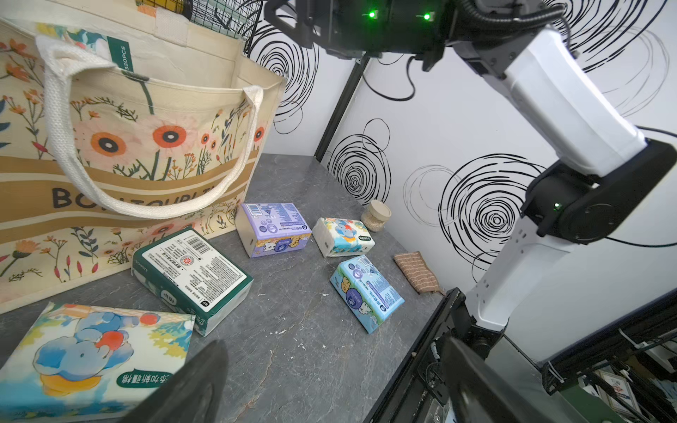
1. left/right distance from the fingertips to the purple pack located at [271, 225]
13.2 centimeters to the left or so.
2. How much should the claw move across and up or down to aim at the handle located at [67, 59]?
You'd go 18.1 centimeters to the left and 10.4 centimeters up.
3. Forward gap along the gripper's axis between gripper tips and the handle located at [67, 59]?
The handle located at [67, 59]: 12.5 centimeters.
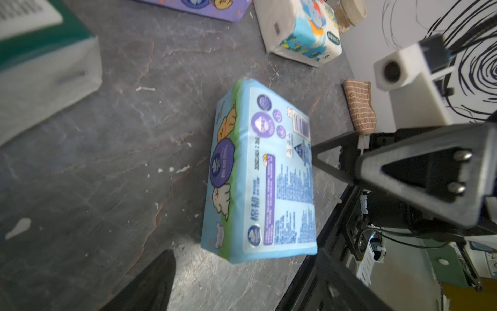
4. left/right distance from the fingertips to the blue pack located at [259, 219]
0.9 centimeters to the right or so.
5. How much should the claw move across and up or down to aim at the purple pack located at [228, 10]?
You'd go 2.1 centimeters to the left and 14.1 centimeters up.
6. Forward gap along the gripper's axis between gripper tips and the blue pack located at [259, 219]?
The blue pack located at [259, 219]: 3.2 centimeters.
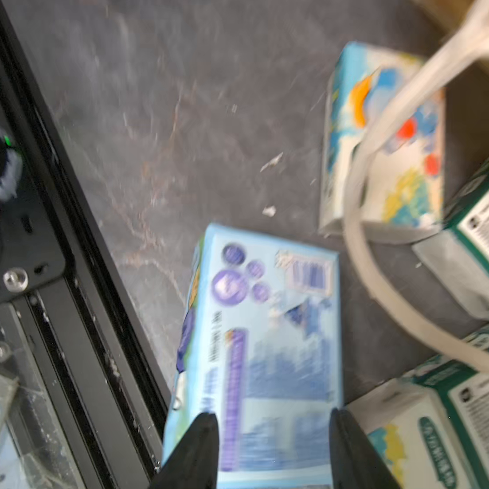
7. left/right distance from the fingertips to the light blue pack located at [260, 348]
0.9 centimeters to the left or so.
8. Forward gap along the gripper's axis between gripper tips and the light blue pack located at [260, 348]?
The light blue pack located at [260, 348]: 8.0 centimeters.
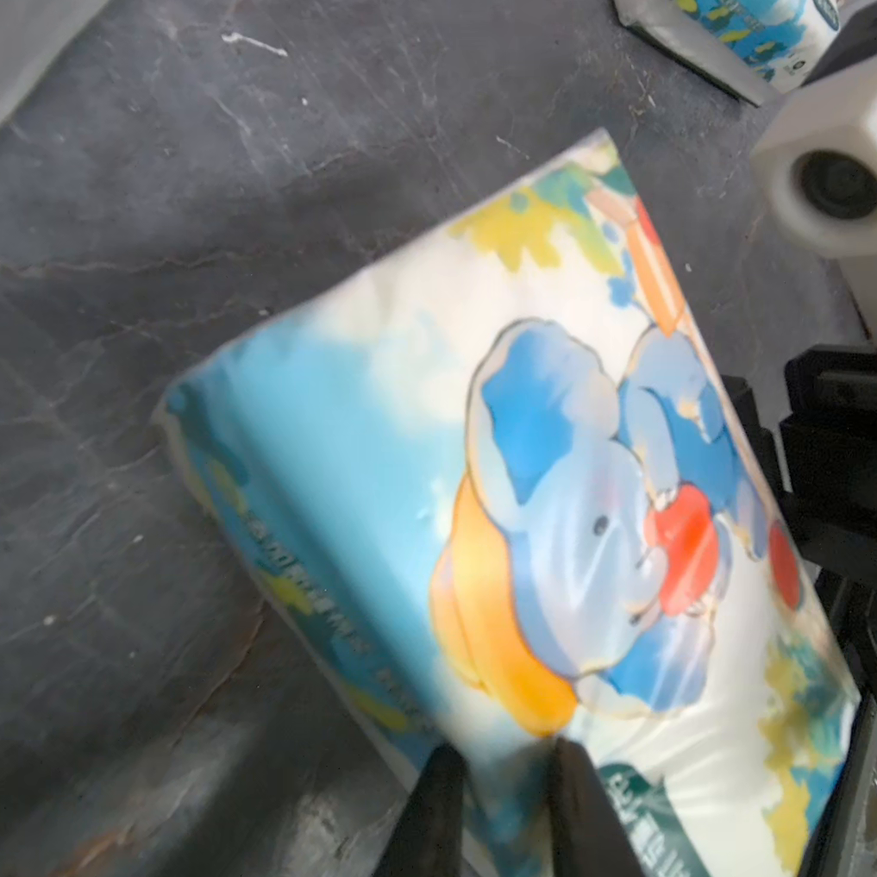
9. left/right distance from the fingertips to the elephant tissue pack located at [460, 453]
0.7 centimeters to the left or so.
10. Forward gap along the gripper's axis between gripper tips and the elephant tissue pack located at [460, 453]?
The elephant tissue pack located at [460, 453]: 1.0 centimeters.
